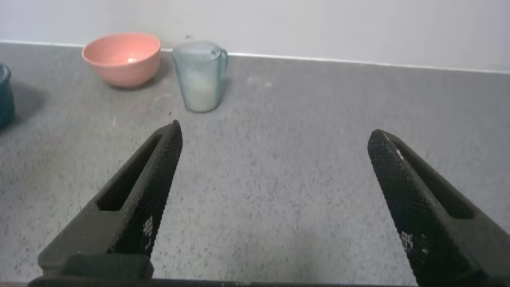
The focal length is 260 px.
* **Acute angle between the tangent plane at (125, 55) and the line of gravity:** 36°
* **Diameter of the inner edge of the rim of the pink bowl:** 0.136 metres
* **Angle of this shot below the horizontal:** 45°
